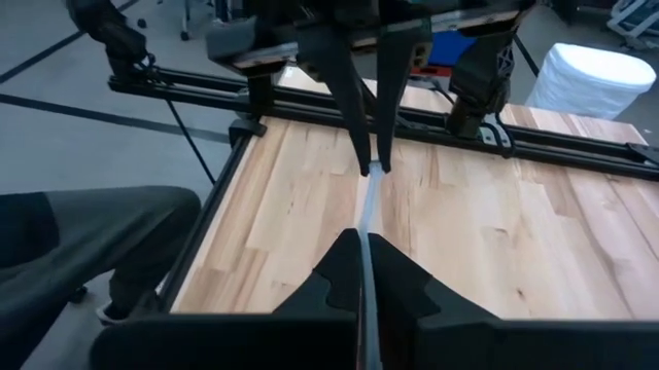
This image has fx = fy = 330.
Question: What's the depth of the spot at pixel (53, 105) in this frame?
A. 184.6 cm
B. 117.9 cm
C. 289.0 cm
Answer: A

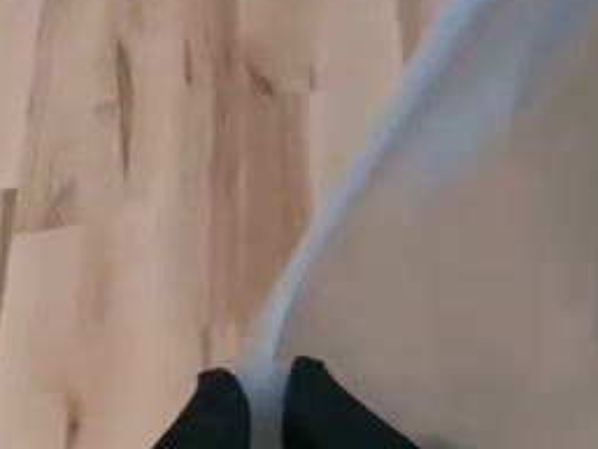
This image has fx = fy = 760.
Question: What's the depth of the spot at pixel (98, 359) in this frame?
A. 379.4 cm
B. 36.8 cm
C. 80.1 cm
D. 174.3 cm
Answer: B

